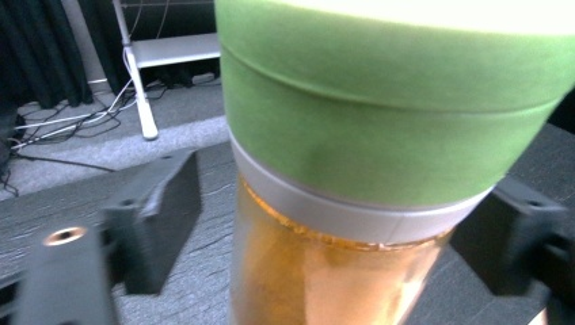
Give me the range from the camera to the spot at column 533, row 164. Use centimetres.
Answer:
roughly 55.2 centimetres
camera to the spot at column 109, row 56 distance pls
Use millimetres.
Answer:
roughly 1771 millimetres
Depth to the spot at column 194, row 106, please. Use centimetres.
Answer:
roughly 197.7 centimetres
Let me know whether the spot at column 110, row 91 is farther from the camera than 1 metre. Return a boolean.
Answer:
true
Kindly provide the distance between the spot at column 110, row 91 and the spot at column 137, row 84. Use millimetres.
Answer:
roughly 432 millimetres
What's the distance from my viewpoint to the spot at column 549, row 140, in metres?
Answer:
roughly 0.627 metres
